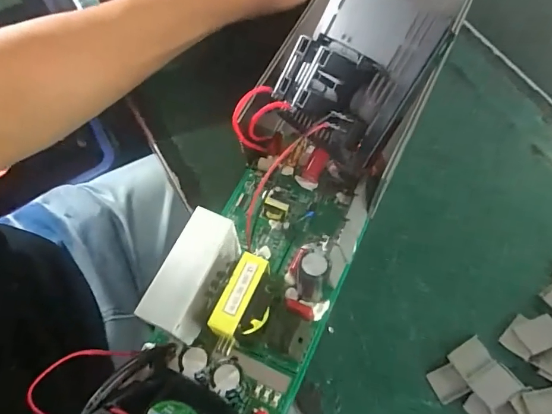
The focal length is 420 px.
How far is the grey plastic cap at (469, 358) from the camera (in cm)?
25.4
